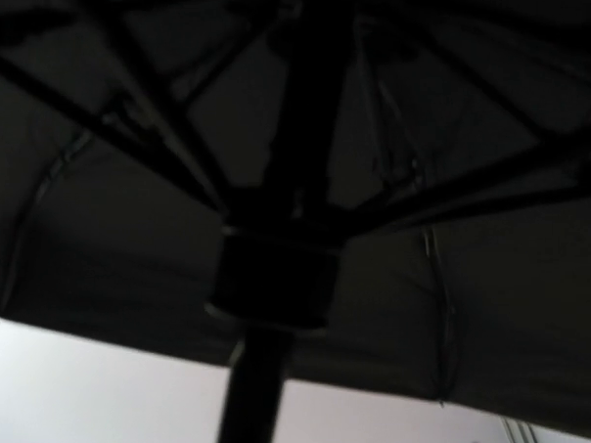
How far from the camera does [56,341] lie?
2.131ft

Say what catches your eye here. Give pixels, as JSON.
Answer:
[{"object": "ribs", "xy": [149, 152]}, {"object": "runner", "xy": [276, 280]}]

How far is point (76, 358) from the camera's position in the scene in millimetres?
652

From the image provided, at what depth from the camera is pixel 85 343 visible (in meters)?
0.660

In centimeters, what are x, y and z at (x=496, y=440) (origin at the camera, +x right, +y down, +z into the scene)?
(35.0, 38.0, 79.2)

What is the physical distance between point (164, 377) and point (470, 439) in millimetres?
513

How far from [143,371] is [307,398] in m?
0.245

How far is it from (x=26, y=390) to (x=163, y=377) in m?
0.195

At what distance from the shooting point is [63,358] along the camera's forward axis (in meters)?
0.647

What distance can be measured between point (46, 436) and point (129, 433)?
0.118 meters

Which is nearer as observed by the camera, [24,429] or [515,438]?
[24,429]

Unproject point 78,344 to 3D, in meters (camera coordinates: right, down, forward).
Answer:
(-0.304, 0.174, 0.657)

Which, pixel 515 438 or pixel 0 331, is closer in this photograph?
pixel 0 331

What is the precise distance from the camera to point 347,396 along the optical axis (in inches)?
29.18

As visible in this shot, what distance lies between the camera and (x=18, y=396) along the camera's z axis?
2.029 ft

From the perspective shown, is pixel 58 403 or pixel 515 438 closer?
pixel 58 403

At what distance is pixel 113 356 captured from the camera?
0.667 m

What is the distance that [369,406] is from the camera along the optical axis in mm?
747
